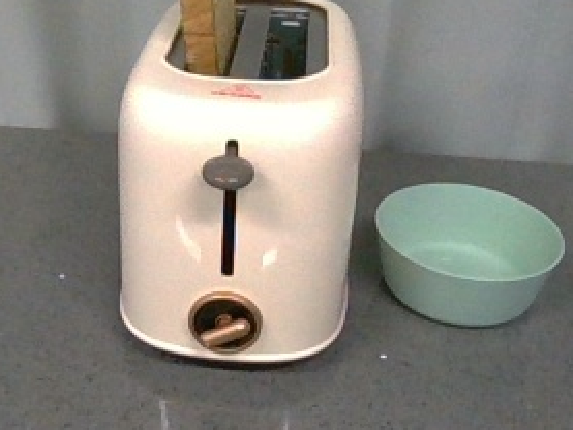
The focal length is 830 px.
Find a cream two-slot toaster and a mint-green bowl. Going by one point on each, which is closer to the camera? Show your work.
Cream two-slot toaster: at (238, 158), depth ≈ 39.0 cm
Mint-green bowl: at (468, 251), depth ≈ 58.6 cm
Compare the depths: 39.0 < 58.6
Closer to the camera: cream two-slot toaster
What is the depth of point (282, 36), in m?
0.53
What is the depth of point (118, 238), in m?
0.60
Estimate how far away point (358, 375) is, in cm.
48.1
